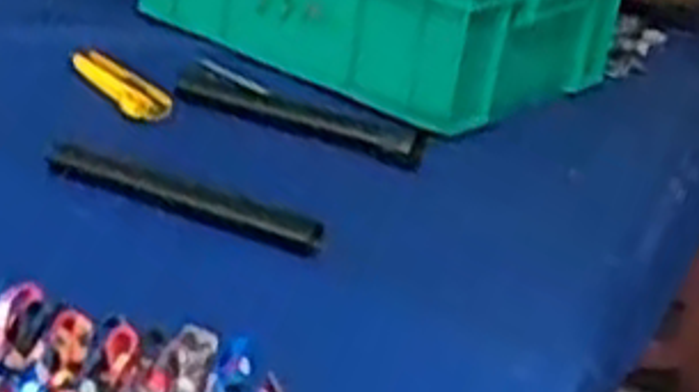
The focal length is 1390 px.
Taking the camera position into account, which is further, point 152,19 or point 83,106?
point 152,19

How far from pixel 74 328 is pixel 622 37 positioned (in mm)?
897

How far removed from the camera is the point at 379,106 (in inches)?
49.20

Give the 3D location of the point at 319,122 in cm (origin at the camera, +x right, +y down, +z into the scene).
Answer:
(-2.6, -6.4, 121.1)

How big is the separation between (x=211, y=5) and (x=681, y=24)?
52.9cm

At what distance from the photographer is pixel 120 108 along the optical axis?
3.933 feet

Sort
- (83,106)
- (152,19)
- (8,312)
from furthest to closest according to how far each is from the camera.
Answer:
(152,19), (83,106), (8,312)

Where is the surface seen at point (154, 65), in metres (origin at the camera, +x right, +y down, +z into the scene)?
(-0.174, -0.117, 1.241)

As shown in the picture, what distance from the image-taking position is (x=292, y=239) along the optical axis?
0.969 meters

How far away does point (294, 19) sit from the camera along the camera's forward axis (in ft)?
4.151

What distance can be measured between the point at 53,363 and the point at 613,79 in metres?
0.801

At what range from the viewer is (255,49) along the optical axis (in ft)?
4.269

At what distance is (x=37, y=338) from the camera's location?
790mm

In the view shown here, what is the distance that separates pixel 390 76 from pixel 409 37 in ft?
0.144

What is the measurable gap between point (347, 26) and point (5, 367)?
1.850 feet

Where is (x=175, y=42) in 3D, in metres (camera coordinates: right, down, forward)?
(-0.162, -0.143, 1.288)

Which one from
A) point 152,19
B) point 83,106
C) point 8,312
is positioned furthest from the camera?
point 152,19

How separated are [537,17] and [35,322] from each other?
641 mm

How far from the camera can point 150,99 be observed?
1198 mm

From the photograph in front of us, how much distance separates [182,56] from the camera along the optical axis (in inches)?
49.38

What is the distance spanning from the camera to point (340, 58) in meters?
1.247
